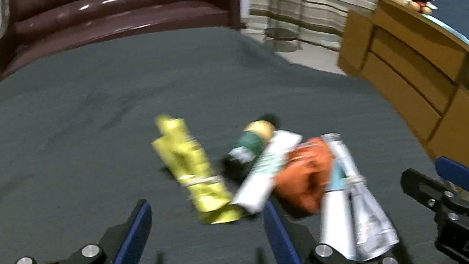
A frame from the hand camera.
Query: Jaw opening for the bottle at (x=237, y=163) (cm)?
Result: 2 cm.
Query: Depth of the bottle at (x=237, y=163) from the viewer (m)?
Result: 0.17 m.
